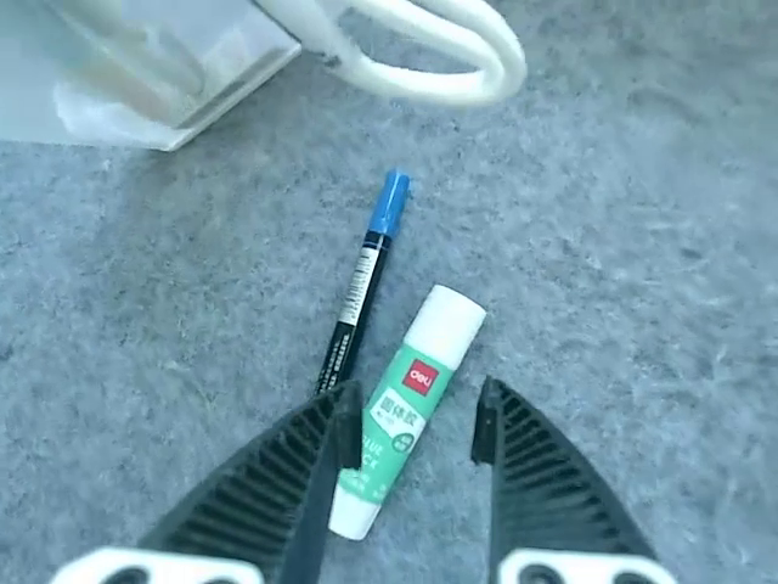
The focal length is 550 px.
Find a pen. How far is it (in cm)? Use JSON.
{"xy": [384, 222], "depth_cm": 20.5}
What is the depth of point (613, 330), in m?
0.174
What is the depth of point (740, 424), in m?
0.155
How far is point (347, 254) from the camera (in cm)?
21.8
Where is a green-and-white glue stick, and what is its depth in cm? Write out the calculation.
Location: (441, 333)
Endpoints: (333, 531), (461, 296)
Size in the image = sqrt((461 - 333)^2 + (531 - 296)^2) = 268 px
Physical size: about 8.4 cm
Depth = focal length * physical size / size in the image = 550 * 8.4 / 268 = 17.2 cm
